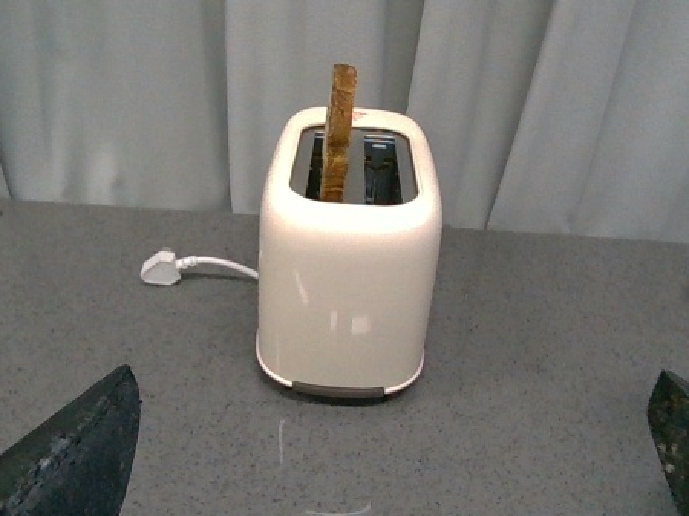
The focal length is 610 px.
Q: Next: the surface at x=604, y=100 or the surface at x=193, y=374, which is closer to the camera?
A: surface at x=193, y=374
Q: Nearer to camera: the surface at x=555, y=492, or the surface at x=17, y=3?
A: surface at x=555, y=492
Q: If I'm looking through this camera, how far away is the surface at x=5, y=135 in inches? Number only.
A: 27.7
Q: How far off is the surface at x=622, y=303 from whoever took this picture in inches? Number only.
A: 24.4
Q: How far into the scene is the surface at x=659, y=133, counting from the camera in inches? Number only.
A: 26.2
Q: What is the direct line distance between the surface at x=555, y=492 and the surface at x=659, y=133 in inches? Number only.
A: 16.9
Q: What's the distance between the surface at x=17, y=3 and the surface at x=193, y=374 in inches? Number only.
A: 17.2
